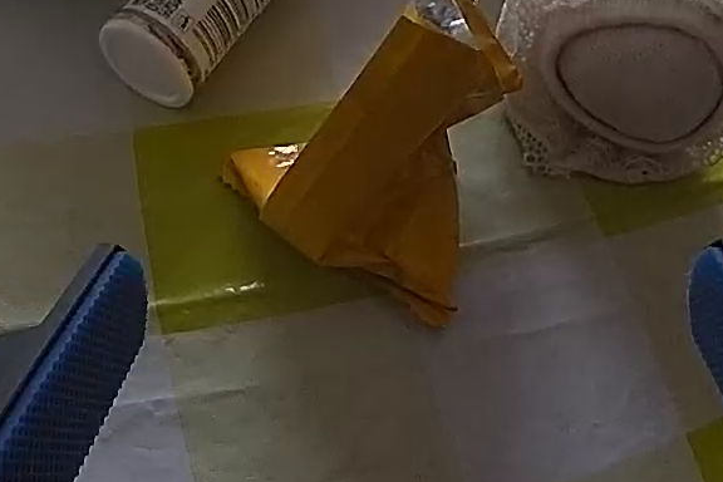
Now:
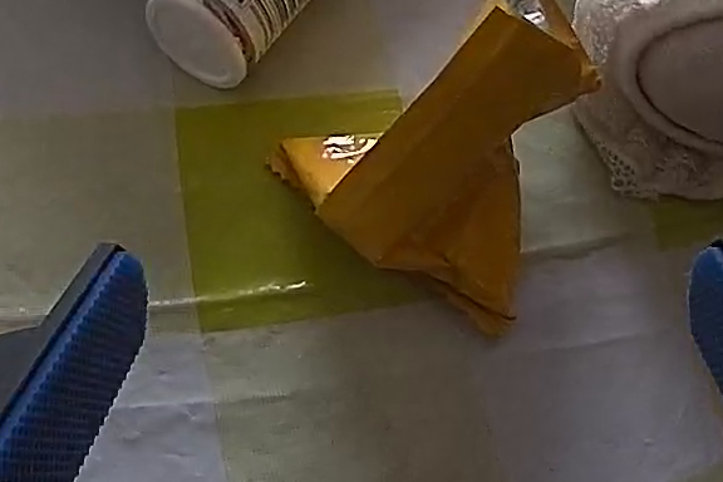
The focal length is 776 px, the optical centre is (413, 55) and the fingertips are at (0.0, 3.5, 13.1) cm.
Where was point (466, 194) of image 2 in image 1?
[400, 194]
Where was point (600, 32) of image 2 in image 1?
[525, 33]
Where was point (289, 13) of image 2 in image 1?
[231, 34]
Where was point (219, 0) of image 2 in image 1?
[163, 26]
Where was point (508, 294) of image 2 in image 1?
[449, 286]
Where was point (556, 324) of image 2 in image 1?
[501, 314]
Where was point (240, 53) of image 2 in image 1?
[186, 74]
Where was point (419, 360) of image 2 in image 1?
[368, 352]
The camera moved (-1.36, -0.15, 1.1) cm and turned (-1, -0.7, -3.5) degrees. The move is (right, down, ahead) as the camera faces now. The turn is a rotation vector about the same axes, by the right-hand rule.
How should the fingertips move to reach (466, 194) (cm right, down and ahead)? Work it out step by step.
Same point in image 1: (400, 194)
Lens distortion: small
With the camera's turn undone = (400, 194) rotated by (1, 0.7, 3.5) degrees = (401, 179)
Disparity in x = 401 - 466 = -65 px
Pixels from centre = 401 - 413 = -12 px
Depth = (focal length · move right - pixels from centre · move ahead) / disparity = (776 · (-1.36) - (-12) · 1.1) / (-65) = (-1055.36 - (-13.2)) / (-65) = -1042.16 / (-65) = 16.0 cm
Right of the camera = (x - centre x) · depth / focal length = (466 - 413) · 16.0 / 776 = 1.1 cm
Down from the camera = (y - centre y) · depth / focal length = (194 - 55) · 16.0 / 776 = 2.9 cm
From the fingertips = (right, down, depth) - fingertips = (1.1, 2.9, 16.0) - (0.0, 3.5, 13.1) = (1.1, -0.6, 2.9) cm
Between the fingers? no
